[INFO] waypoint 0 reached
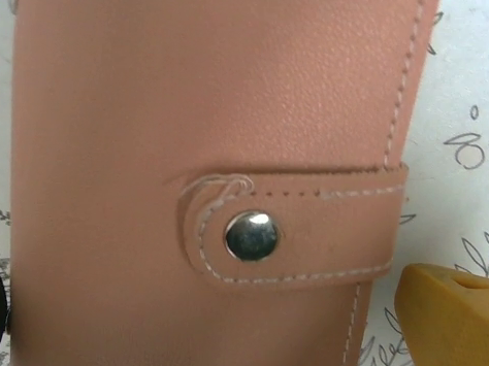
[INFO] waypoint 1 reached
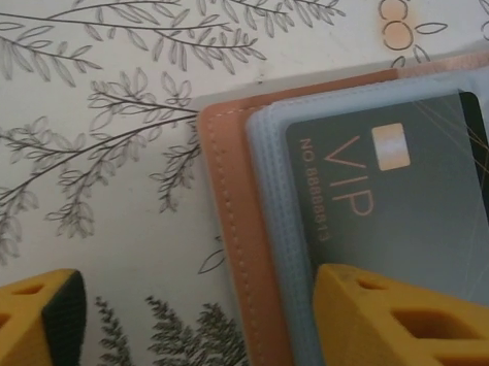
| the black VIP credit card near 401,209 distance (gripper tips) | 6 cm |
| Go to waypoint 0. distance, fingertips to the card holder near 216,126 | 4 cm |
